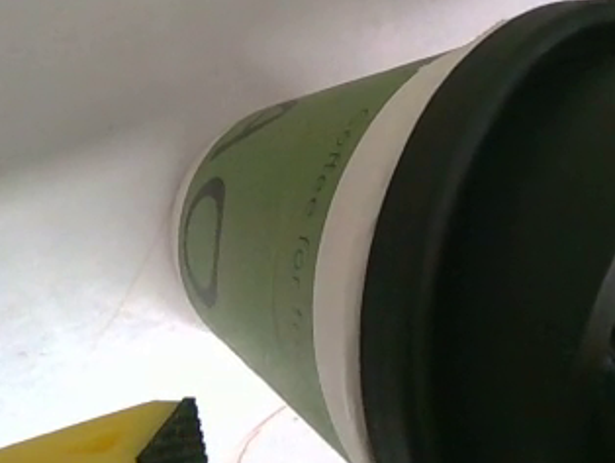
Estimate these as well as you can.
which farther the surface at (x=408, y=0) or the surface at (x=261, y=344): surface at (x=408, y=0)
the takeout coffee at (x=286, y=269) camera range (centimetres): 11.8
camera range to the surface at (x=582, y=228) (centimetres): 8.1
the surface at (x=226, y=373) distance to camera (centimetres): 20.6
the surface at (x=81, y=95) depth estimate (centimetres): 18.2
